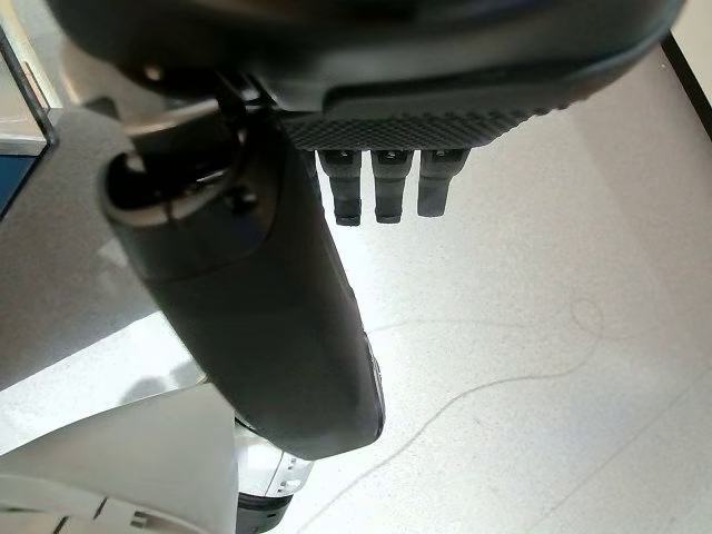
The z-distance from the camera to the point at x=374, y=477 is 62 centimeters.
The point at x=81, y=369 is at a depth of 58 centimeters.
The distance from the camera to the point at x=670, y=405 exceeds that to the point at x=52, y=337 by 18 centimeters.
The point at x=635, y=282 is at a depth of 76 centimeters.
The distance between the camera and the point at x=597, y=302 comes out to 74 centimeters.
